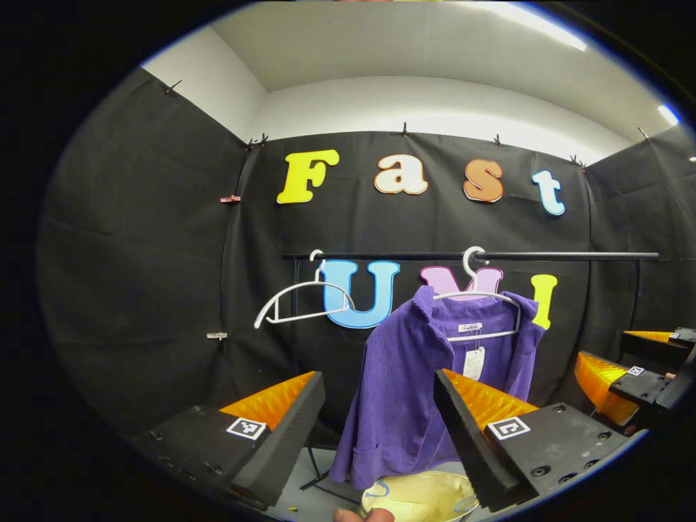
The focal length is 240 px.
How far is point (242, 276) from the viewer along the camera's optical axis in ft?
3.484

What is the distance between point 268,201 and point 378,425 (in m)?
1.112

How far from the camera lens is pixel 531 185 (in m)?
0.808

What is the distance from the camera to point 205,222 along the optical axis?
3.102 ft

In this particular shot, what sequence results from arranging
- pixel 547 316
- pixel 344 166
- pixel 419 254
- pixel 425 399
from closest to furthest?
pixel 425 399, pixel 419 254, pixel 547 316, pixel 344 166

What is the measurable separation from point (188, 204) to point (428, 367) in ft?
3.642

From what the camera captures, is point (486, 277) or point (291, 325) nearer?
point (486, 277)

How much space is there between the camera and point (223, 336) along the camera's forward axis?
1.004m

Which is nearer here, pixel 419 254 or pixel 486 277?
pixel 419 254

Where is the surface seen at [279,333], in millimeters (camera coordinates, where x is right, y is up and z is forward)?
(-328, -381, 1004)

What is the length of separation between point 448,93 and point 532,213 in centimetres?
101.8

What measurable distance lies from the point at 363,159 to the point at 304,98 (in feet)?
2.794

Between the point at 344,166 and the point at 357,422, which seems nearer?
the point at 357,422

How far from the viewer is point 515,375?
329 mm

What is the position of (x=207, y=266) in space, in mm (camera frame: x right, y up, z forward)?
(-678, -28, 969)

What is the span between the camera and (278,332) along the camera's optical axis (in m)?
1.006

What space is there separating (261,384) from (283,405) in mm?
1162

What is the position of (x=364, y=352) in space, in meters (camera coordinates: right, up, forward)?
(0.025, -0.186, 0.383)

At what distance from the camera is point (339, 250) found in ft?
3.240

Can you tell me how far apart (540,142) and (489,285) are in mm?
1047

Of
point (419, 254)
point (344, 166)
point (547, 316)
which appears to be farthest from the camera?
point (344, 166)

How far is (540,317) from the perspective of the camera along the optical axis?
709 mm

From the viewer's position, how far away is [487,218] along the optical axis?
0.854 meters
